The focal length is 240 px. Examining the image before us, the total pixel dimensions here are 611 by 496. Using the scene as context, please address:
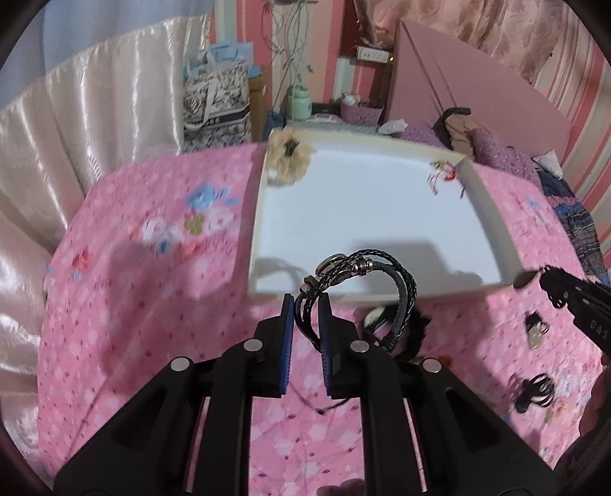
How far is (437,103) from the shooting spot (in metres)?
0.851

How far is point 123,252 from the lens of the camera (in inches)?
8.28

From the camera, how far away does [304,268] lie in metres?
0.225

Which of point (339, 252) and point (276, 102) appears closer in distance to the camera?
point (339, 252)

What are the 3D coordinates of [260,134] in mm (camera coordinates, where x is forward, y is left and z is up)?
(851, 175, 429)

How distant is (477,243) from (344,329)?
27.8cm

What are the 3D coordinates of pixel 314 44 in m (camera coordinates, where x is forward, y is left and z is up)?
(0.739, -0.041, 0.852)

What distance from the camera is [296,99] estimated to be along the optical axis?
89.2 cm

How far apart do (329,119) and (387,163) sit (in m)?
0.798

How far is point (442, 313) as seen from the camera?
0.206 metres

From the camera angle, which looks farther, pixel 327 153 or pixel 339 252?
pixel 327 153

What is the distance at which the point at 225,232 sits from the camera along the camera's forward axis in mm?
238

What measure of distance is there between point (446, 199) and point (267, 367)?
0.334 meters

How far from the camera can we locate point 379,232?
254 mm

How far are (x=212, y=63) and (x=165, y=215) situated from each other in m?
0.839

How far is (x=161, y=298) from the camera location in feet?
0.623

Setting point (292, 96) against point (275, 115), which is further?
point (275, 115)

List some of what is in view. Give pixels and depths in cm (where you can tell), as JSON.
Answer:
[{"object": "black braided bracelet", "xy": [401, 282]}, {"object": "cream scrunchie", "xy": [288, 157], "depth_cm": 28.4}, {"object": "white tray", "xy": [363, 214], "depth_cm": 26.7}, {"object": "pendant", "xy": [525, 279]}, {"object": "red cord charm", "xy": [443, 176]}, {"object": "small clip", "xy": [535, 332]}]
